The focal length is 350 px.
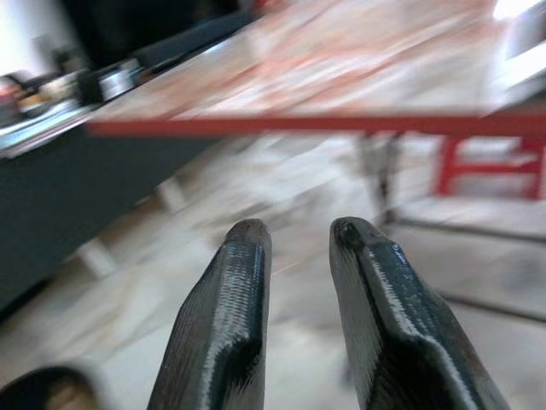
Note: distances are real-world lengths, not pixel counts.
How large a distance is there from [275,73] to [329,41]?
0.120 m

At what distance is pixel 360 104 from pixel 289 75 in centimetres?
12.6

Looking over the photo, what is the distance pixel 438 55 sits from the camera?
315 mm

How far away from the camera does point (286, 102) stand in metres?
0.295

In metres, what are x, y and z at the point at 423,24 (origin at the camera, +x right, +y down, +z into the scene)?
(0.183, -0.220, 0.425)

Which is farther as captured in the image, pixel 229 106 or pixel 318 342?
pixel 318 342

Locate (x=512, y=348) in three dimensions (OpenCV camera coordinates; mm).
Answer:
(541, 331, 788)

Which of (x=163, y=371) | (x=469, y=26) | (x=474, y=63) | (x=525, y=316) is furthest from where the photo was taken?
(x=525, y=316)

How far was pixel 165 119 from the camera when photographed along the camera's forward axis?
0.353 meters

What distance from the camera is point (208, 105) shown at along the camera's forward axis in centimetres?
33.3

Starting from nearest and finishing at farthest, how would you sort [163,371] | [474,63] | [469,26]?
[163,371]
[474,63]
[469,26]

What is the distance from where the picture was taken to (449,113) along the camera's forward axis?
22.7cm

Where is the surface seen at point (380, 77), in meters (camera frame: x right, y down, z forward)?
(0.091, -0.109, 0.300)

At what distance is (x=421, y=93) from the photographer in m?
0.254

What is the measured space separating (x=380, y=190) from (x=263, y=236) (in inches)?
30.32

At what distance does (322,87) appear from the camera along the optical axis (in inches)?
12.10

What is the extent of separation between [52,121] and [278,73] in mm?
797

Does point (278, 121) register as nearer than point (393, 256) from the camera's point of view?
No

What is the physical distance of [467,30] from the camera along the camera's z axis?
0.365 metres

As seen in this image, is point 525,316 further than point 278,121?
Yes

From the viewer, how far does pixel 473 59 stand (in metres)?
0.289

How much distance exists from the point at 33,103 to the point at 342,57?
36.71 inches

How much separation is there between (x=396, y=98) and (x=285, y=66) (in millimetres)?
180
